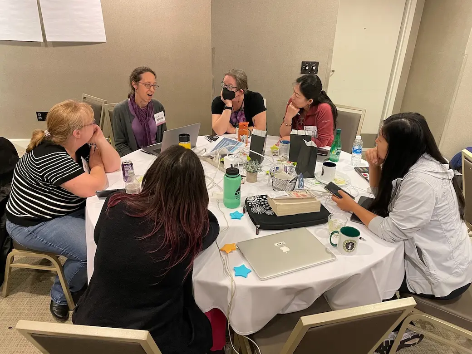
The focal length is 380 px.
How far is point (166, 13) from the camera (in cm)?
350.3
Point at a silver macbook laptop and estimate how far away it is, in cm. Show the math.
Location: (284, 252)
Opposite edges: (243, 255), (332, 253)
Size in the image = √((332 − 243)² + (255 − 253)²) = 89 px
Real size ≈ 33.7 cm
Distance = focal length × real size / size in the image = 380 × 33.7 / 89 = 143.9 cm
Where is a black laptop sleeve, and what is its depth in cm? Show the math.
Location: (281, 222)
Opposite edges: (246, 210), (327, 222)
Size in the image = √((327 − 246)² + (222 − 210)²) = 82 px
Real size ≈ 34.5 cm
Distance = focal length × real size / size in the image = 380 × 34.5 / 82 = 159.9 cm
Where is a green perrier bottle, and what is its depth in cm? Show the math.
Location: (335, 147)
Opposite edges: (333, 162), (339, 128)
Size in the image = √((339 − 333)² + (162 − 128)²) = 35 px
Real size ≈ 20.1 cm
Distance = focal length × real size / size in the image = 380 × 20.1 / 35 = 218.2 cm
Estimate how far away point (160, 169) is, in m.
1.315
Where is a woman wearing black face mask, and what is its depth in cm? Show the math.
Location: (237, 105)
Opposite edges: (235, 133), (238, 69)
Size in the image = √((238 − 235)² + (133 − 69)²) = 64 px
Real size ≈ 46.8 cm
Distance = focal length × real size / size in the image = 380 × 46.8 / 64 = 277.9 cm
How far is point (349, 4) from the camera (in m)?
3.480
